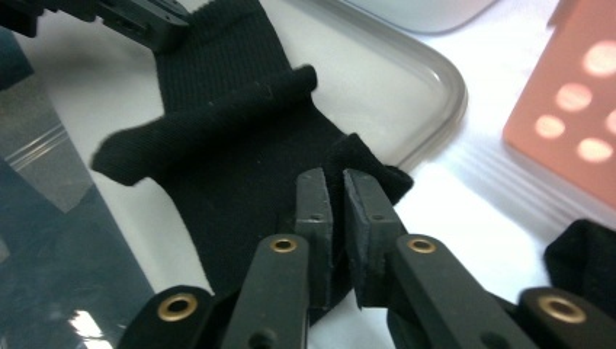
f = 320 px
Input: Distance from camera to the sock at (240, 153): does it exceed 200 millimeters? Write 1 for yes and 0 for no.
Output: 0
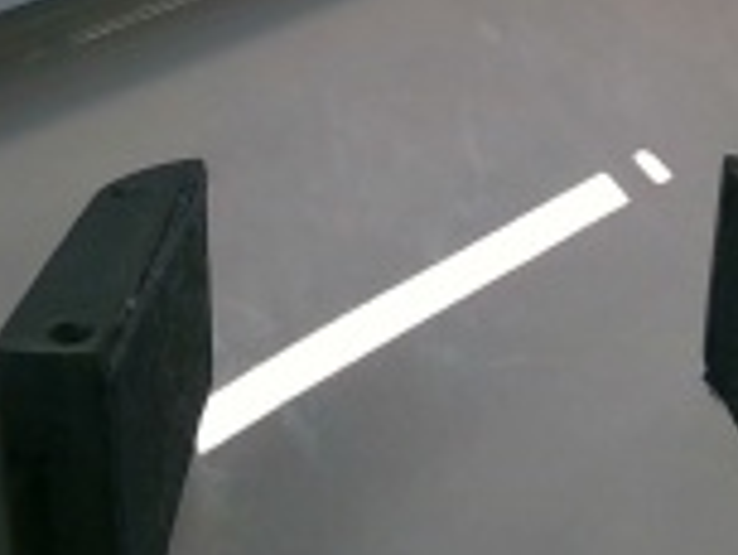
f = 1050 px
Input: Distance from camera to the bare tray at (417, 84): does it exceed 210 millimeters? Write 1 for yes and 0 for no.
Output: 0
